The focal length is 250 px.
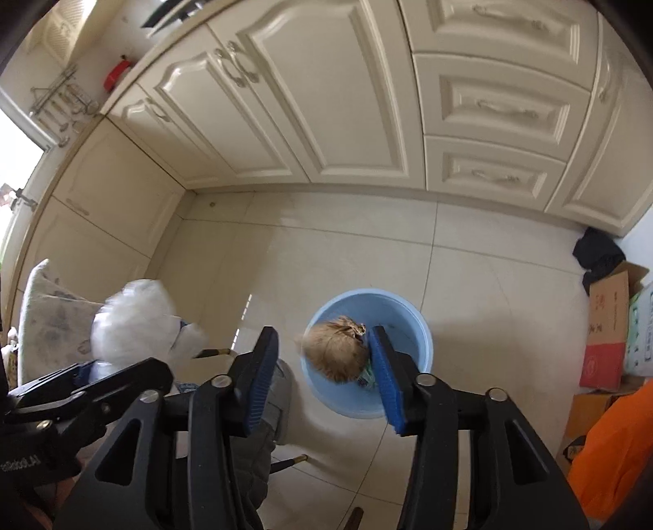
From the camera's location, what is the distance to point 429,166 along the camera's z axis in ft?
2.068

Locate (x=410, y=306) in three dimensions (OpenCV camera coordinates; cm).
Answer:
(17.1, 7.4, 45.3)

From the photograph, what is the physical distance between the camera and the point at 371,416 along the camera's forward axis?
40.1 centimetres

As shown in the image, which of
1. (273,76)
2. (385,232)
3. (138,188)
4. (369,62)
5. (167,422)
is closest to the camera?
(167,422)

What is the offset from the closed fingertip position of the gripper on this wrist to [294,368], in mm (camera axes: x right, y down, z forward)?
(-83, 284, 621)

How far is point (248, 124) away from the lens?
68.5 cm

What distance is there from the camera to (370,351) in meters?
0.113

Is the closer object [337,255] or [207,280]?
[337,255]

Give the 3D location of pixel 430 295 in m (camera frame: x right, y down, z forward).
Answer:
(0.327, 0.085, 0.692)

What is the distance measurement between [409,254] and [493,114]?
492 mm

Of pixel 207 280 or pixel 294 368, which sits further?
pixel 207 280

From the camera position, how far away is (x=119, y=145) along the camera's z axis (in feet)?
2.667

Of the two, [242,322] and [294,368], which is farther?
[242,322]

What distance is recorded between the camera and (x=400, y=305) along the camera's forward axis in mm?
470

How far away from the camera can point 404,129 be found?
54.2 centimetres

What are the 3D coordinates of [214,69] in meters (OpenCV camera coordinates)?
(-0.283, -0.529, 0.474)

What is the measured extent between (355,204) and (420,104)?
46.8 centimetres

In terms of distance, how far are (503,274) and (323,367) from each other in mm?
754

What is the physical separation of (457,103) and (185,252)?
4.169ft

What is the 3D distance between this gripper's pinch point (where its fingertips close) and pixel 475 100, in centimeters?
57.1

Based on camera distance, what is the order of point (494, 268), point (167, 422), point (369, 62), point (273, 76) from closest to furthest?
point (167, 422), point (369, 62), point (273, 76), point (494, 268)

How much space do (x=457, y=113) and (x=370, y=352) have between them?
22.84 inches

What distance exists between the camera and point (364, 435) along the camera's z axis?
23.56 inches

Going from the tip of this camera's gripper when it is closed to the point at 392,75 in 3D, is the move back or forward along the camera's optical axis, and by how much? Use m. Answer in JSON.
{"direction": "forward", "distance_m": 0.276}

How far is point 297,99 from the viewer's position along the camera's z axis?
0.550 metres

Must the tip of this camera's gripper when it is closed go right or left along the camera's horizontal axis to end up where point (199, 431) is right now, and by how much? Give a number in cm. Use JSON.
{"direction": "left", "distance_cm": 3.3}

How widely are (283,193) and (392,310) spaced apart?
72.4 centimetres
